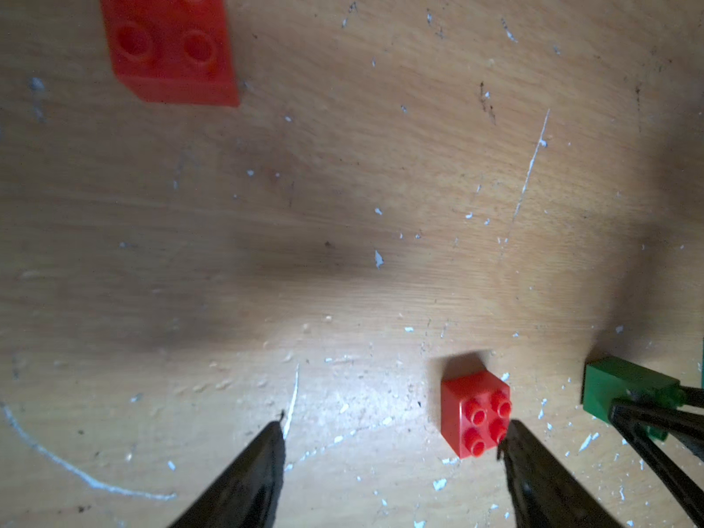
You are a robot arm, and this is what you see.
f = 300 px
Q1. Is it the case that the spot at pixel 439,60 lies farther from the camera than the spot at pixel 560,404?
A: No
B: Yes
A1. A

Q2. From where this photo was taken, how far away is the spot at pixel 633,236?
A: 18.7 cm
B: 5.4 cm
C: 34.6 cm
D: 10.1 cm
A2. A

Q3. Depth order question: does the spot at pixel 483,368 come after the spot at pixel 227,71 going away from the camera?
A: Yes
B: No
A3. A

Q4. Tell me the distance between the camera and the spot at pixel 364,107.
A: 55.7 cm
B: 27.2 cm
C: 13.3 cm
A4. C

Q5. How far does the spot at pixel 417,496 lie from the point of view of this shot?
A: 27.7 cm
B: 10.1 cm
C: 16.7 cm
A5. C

